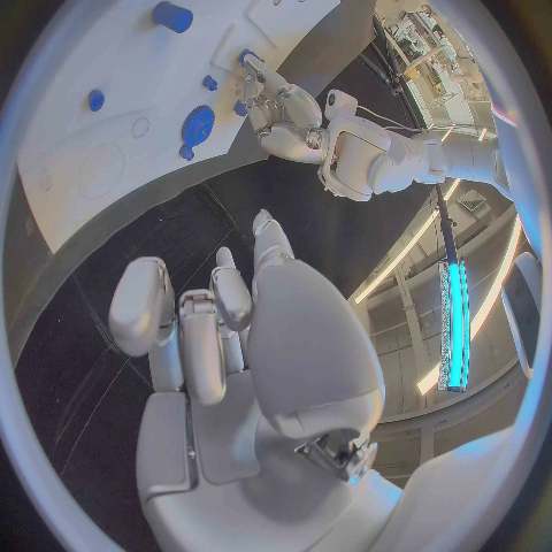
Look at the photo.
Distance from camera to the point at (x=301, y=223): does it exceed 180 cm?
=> no
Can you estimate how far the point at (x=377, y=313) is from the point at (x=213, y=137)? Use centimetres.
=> 337.5 cm
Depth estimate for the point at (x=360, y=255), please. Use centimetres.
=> 111.5 cm
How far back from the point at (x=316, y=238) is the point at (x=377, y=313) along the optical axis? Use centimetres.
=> 155.0 cm
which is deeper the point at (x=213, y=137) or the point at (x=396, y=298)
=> the point at (x=396, y=298)
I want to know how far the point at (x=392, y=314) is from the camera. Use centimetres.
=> 237.1 cm
